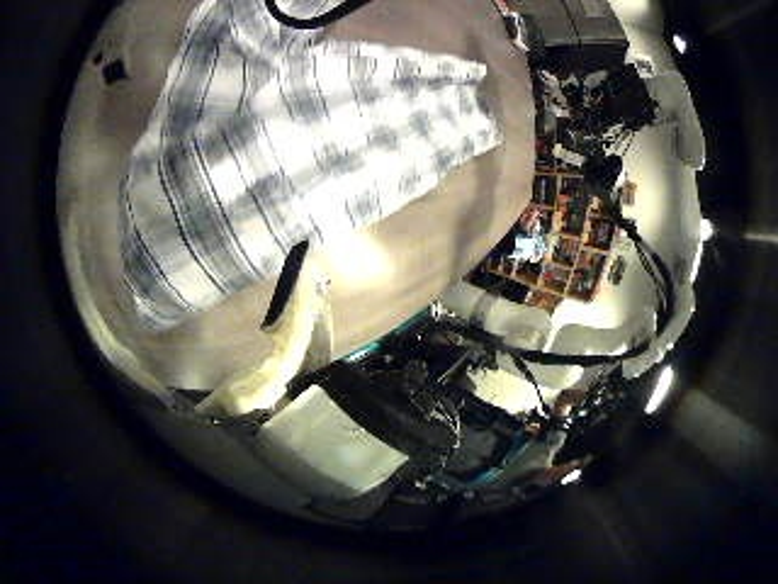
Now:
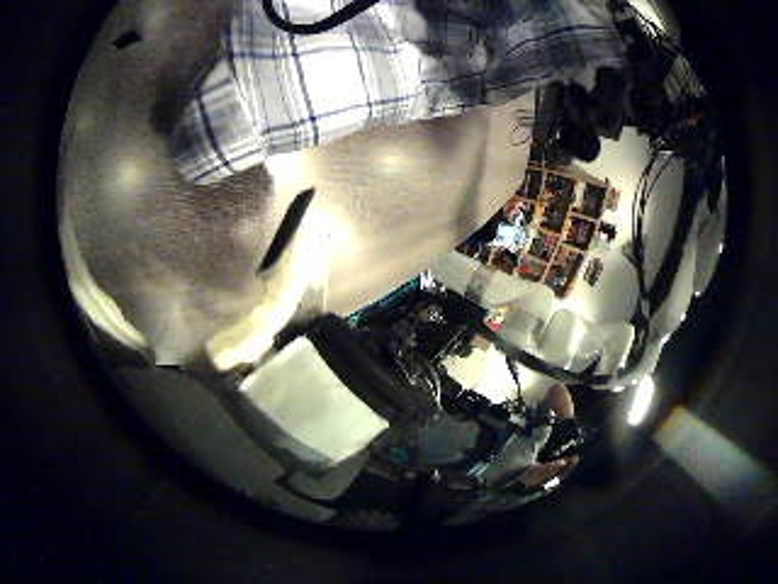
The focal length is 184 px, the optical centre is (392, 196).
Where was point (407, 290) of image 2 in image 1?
[420, 319]
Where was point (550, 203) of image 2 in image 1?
[568, 207]
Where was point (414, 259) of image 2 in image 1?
[415, 299]
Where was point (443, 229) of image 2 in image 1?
[443, 269]
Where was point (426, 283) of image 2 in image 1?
[438, 310]
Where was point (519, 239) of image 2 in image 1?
[538, 249]
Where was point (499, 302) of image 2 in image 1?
[502, 326]
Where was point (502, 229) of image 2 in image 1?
[519, 242]
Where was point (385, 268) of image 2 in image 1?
[388, 309]
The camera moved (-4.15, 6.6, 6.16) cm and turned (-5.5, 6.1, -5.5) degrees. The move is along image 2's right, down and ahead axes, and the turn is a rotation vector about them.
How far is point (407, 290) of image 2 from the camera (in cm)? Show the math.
Match in image 1: (420, 319)
Lens distortion: too large to triangulate
Depth by eye ≈ 44.3 cm
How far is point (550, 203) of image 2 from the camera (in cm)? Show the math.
Match in image 1: (568, 207)
Lens distortion: too large to triangulate
Depth by eye ≈ 169.5 cm
